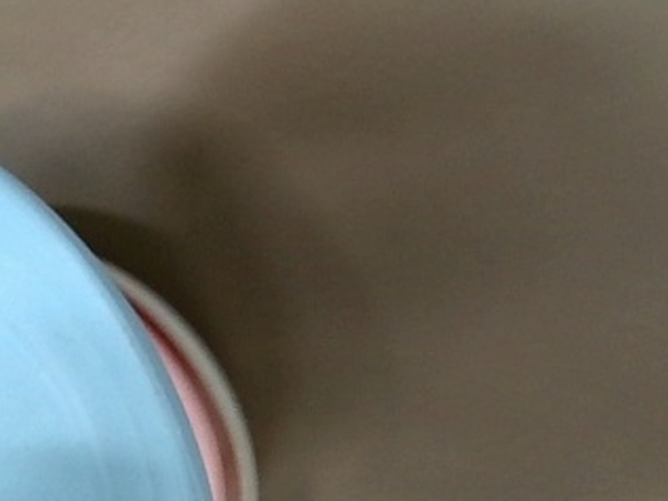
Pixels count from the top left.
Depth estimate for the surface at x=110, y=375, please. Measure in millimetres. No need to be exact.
It's 169 mm away.
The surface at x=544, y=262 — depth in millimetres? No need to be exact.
Close to 284 mm.
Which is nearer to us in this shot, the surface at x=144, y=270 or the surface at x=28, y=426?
The surface at x=28, y=426.
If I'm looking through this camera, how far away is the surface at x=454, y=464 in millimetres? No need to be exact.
Estimated at 321 mm.
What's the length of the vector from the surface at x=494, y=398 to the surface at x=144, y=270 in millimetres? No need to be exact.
Best guess: 146 mm.
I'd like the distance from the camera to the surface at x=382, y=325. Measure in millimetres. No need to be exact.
308 mm.
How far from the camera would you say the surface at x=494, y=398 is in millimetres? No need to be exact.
It's 307 mm away.
